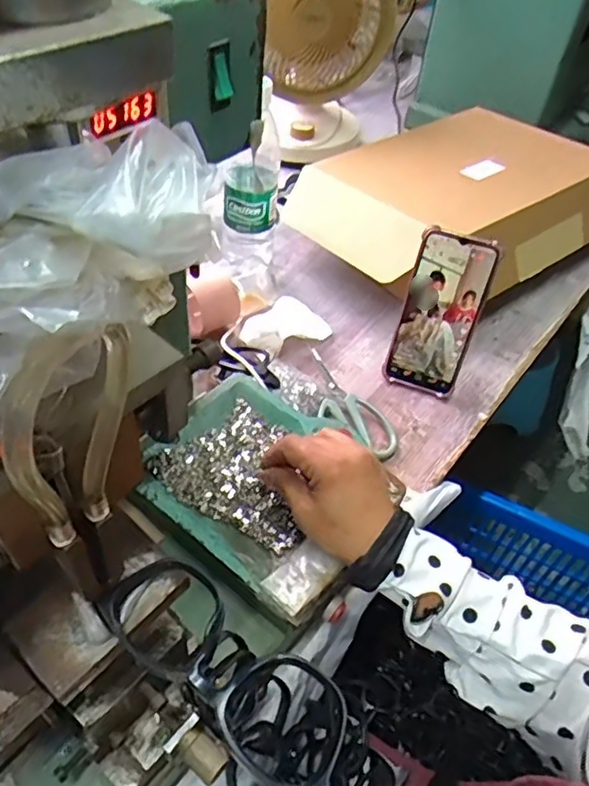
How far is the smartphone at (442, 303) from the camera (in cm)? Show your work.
Edge pixels: (464, 236), (419, 389)
Physical size parallel to the image plane ≈ 16.7 cm
Size in the image = √((464 − 419)² + (389 − 236)²) = 159 px
Focal length ≈ 600 px
Depth = focal length × physical size / size in the image = 600 × 16.7 / 159 = 63.0 cm
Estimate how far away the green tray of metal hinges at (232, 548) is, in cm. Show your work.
Edge pixels: (142, 479), (315, 604)
Physical size parallel to the image plane ≈ 17.3 cm
Size in the image = √((315 − 142)² + (604 − 479)²) = 213 px
Depth = focal length × physical size / size in the image = 600 × 17.3 / 213 = 48.7 cm
